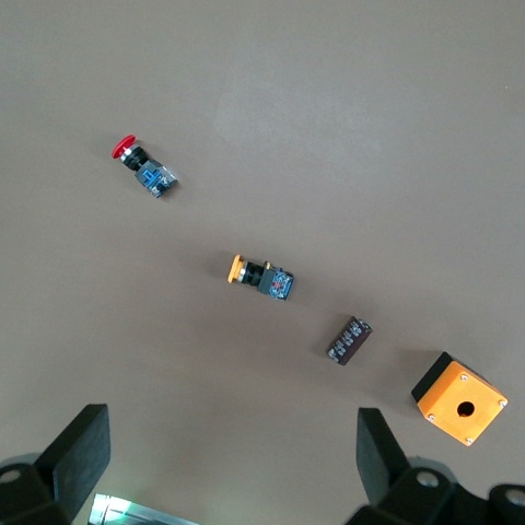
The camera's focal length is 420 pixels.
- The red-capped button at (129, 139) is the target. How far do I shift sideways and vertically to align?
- Adjust 150 millimeters left and 169 millimeters up.
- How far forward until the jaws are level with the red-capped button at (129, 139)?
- 370 millimeters along the approach axis.
